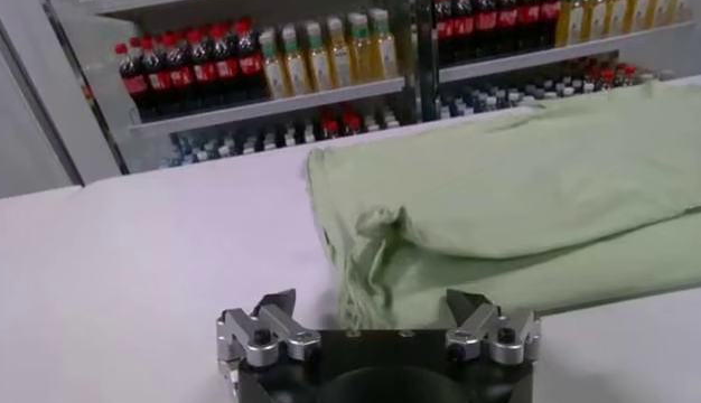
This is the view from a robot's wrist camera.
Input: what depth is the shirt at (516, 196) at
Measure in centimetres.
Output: approximately 34 centimetres
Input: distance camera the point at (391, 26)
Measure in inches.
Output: approximately 47 inches
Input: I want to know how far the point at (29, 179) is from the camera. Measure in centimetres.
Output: approximately 186 centimetres
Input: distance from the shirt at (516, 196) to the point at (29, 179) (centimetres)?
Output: approximately 235 centimetres
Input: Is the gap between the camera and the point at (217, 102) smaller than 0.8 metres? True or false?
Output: false
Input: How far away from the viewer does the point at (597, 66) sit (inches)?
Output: approximately 54 inches
